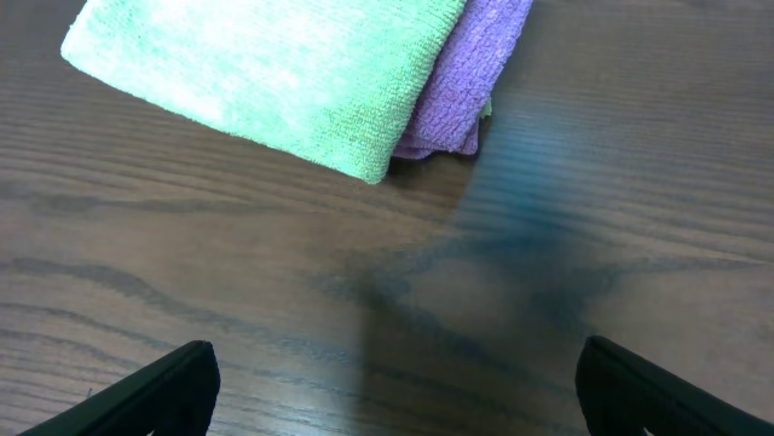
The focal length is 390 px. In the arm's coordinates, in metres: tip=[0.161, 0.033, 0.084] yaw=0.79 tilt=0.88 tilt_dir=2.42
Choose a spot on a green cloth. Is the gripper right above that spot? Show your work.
Green cloth: pixel (299, 73)
Spot straight below the gripper: (401, 377)
Gap right in the image ≈ -0.036 m
Gap up in the image ≈ 0.104 m
Image right, in the arm's axes = (cos(yaw), sin(yaw)) = (cos(0.79), sin(0.79)) = (0.704, 0.710)
Image up, in the arm's axes = (-sin(yaw), cos(yaw)) = (-0.710, 0.704)
Move = gap right · image right + gap up · image up = -0.036 · (0.704, 0.710) + 0.104 · (-0.710, 0.704) = (-0.099, 0.048) m
New position = tip + move = (0.161, 0.033) + (-0.099, 0.048) = (0.062, 0.081) m
Distance to move = √((-0.099)² + 0.048²) = 0.110 m
Lined up (within 0.02 m)? 0.110 ≥ 0.02, so no
